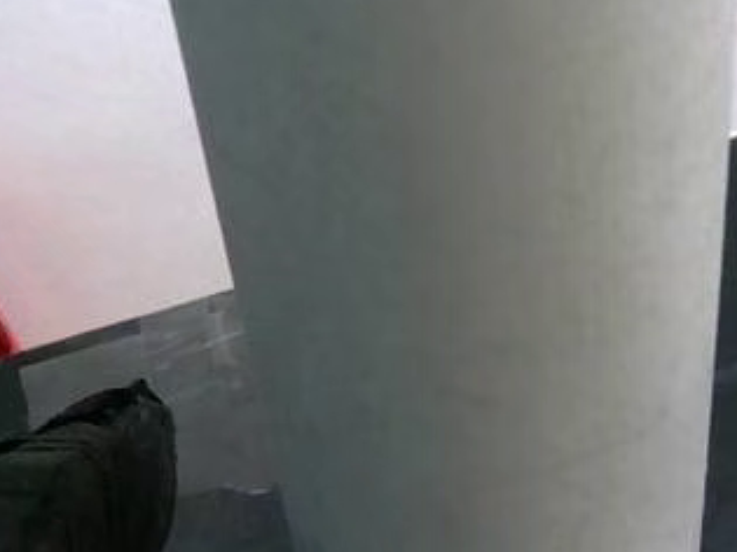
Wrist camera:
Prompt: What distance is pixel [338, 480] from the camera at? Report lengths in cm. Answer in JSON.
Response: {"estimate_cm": 8.3}

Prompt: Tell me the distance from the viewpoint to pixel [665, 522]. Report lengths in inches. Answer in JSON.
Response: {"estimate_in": 3.4}

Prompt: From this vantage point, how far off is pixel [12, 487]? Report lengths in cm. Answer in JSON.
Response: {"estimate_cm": 7.7}

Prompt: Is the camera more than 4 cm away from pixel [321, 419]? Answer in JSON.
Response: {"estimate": true}

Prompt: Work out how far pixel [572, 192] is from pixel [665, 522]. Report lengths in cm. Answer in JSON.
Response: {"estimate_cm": 3.9}

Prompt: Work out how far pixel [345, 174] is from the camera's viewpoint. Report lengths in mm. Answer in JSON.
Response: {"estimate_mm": 66}

